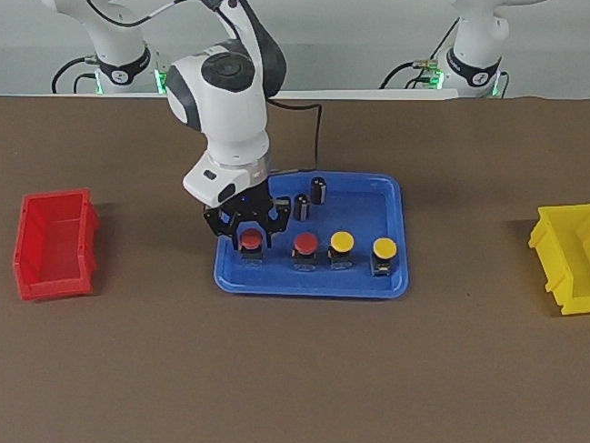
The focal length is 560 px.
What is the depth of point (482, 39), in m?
1.229
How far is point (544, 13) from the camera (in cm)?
184.1
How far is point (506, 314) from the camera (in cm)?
94.7
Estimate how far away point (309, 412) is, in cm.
85.0
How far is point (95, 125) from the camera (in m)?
1.182
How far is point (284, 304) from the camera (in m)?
0.951
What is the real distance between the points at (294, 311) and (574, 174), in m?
0.642
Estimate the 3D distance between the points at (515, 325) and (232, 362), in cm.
47.4
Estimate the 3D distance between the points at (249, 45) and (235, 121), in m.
0.145
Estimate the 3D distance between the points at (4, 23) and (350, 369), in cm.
159.1
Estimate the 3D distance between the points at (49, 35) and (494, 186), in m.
1.501
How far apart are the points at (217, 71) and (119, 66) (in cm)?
66.3
